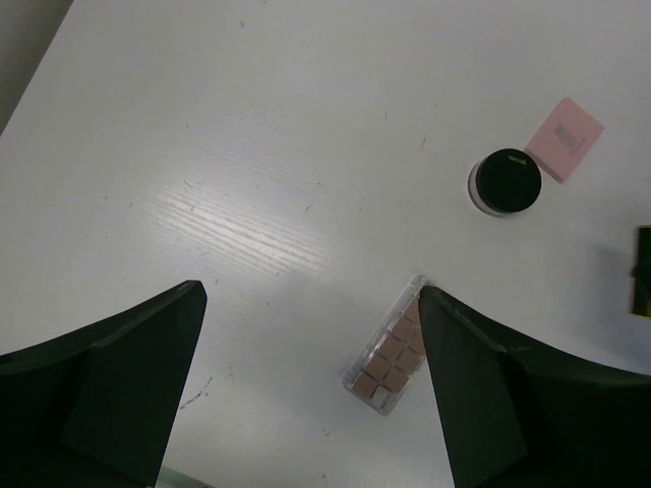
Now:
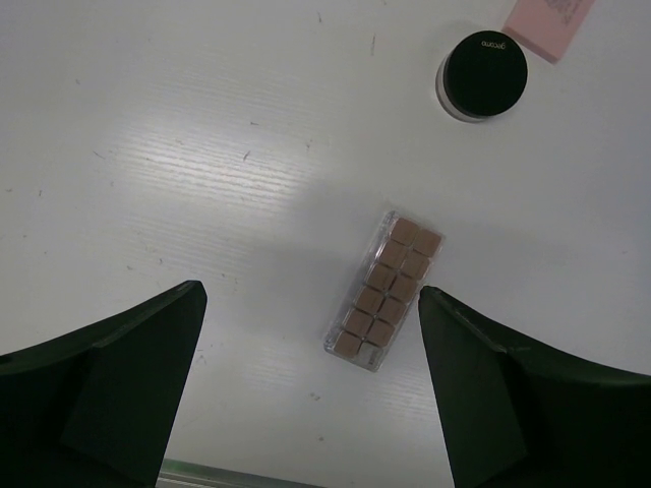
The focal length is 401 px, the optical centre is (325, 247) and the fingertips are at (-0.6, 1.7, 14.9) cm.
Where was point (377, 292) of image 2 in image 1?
[398, 342]
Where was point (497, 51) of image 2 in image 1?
[520, 165]
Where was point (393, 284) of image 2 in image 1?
[412, 337]
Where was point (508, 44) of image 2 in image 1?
[528, 161]
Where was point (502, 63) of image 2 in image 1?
[523, 174]
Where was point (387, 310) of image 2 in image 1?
[404, 359]
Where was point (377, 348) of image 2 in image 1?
[391, 393]
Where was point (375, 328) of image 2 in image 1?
[392, 375]
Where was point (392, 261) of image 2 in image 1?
[414, 317]
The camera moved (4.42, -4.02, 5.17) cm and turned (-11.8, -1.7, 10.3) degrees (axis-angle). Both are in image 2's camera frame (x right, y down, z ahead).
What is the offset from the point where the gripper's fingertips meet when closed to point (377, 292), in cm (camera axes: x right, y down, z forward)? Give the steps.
Same point in image 1: (398, 342)
Lens distortion: small
With the camera's turn undone = (398, 342) rotated by (11.8, 1.7, -10.3) degrees = (417, 243)
Disparity in y = 243 - 292 = -49 px
Pixels from centre = 243 - 247 = -4 px
Depth = (focal length * move down - pixels from centre * move ahead) / disparity = (401 * (-4.02) - (-4) * 5.17) / (-49) = (-1612.02 - (-20.68)) / (-49) = -1591.34 / (-49) = 32.5 cm
Right of the camera = (x - centre x) * depth / focal length = (377 - 325) * 32.5 / 401 = 4.2 cm
Down from the camera = (y - centre y) * depth / focal length = (292 - 247) * 32.5 / 401 = 3.6 cm
From the fingertips = (right, down, depth) - fingertips = (4.2, 3.6, 32.5) - (-0.6, 1.7, 14.9) = (4.8, 1.9, 17.6) cm
Is that point where the fingertips would close? no
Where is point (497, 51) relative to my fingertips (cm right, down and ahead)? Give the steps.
Same point in image 1: (520, 165)
Lens distortion: small
With the camera's turn undone = (520, 165) rotated by (11.8, 1.7, -10.3) degrees = (523, 33)
Disparity in x = 523 - 497 = 26 px
Pixels from centre = 523 - 325 = 198 px
Depth = (focal length * move right - pixels from centre * move ahead) / disparity = (401 * 4.42 - 198 * 5.17) / 26 = (1772.42 - 1023.66) / 26 = 748.76 / 26 = 28.8 cm
Right of the camera ~ 12.5 cm
Down from the camera ~ -14.3 cm
From the fingertips = (right, down, depth) - fingertips = (12.5, -14.3, 28.8) - (-0.6, 1.7, 14.9) = (13.1, -16.0, 13.9) cm
Is that point where the fingertips would close? no
